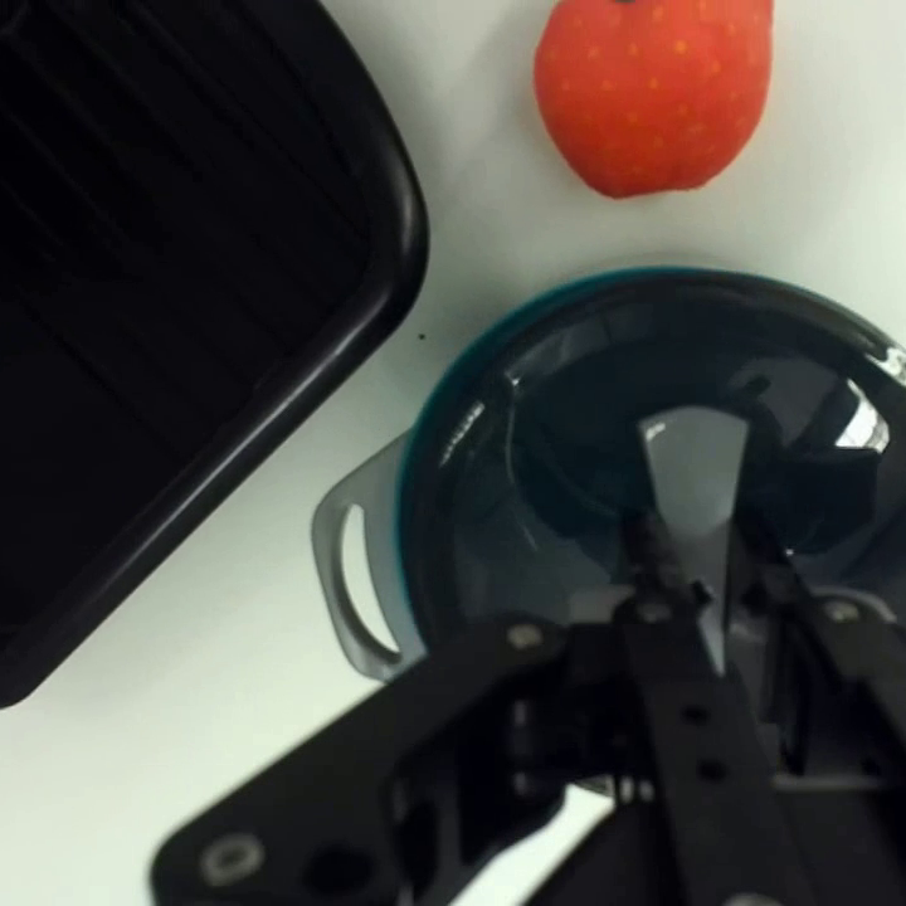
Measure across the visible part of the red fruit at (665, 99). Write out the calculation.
Actual size ≈ 5.0 cm
Endpoints: (535, 99), (766, 99)
Size in the image = 766 − 535 = 231 px
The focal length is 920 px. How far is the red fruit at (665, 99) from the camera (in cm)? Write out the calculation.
Depth = focal length × actual size / size in the image = 920 × 5.0 / 231 = 19.9 cm
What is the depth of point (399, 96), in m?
0.242
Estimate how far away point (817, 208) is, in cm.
23.6
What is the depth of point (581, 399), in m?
0.180
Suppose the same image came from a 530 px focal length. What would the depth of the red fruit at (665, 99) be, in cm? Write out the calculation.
Depth = focal length × actual size / size in the image = 530 × 5.0 / 231 = 11.5 cm
